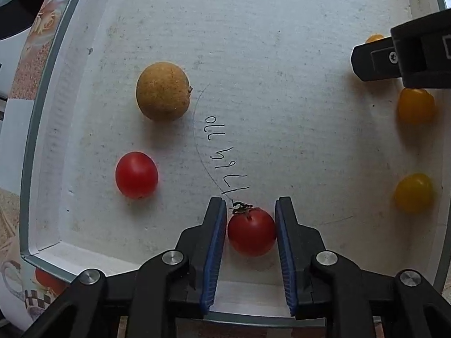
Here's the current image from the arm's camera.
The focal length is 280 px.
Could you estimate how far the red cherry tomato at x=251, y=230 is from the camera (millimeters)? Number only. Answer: 113
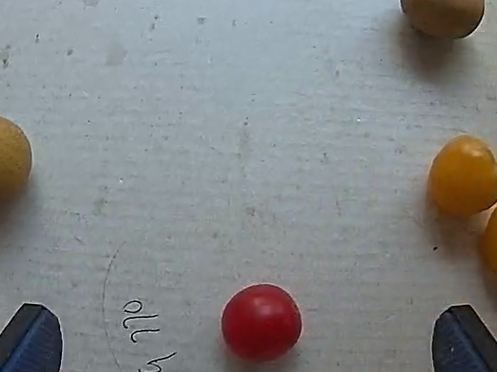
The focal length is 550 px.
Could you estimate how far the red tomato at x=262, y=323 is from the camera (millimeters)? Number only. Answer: 134
